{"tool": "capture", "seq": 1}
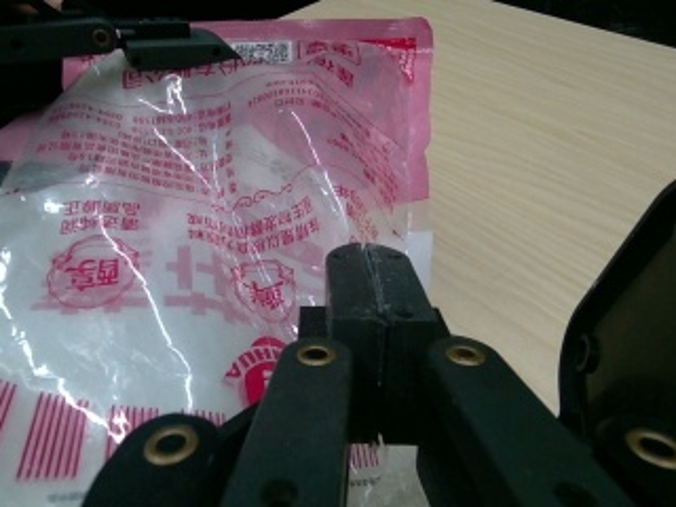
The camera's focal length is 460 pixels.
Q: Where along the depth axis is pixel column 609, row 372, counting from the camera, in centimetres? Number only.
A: 8.6
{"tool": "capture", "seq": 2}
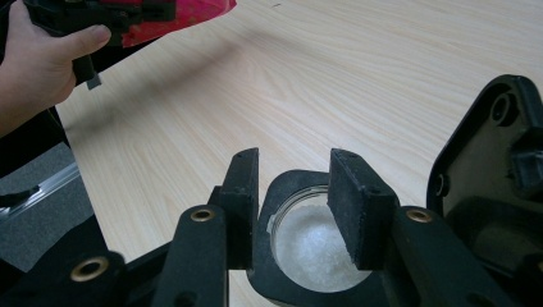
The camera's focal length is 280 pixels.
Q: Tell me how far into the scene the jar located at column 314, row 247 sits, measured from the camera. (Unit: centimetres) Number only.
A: 16.2
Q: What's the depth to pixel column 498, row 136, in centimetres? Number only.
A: 6.7
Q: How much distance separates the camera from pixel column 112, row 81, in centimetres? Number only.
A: 43.6
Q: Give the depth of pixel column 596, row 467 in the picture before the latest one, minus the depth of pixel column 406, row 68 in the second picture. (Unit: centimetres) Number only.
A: -26.6
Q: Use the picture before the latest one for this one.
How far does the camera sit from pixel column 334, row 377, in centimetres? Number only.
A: 6.8
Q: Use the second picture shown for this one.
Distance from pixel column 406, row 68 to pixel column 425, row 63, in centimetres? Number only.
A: 2.2
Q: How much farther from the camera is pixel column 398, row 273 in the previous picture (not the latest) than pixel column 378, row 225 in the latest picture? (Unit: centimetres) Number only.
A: 2.5
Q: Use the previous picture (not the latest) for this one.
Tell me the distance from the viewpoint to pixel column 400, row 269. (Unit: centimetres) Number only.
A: 10.3
